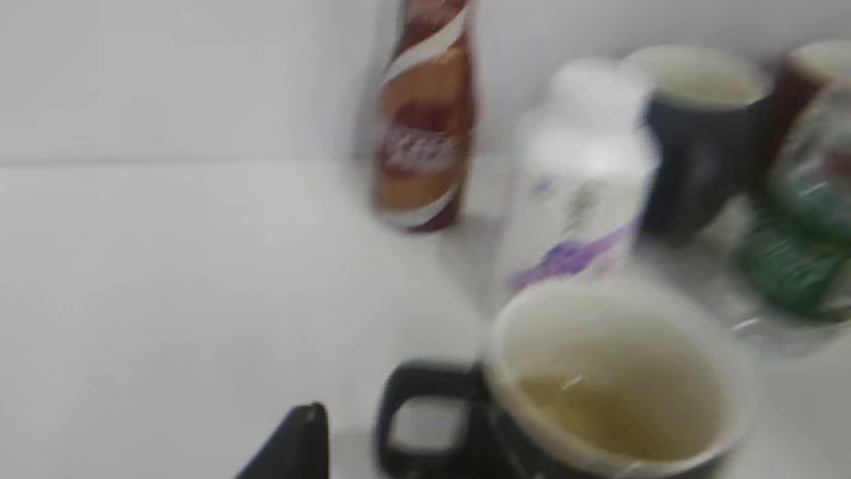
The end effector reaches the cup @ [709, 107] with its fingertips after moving 16.5 centimetres to the right, 1.3 centimetres up and 27.9 centimetres forward.
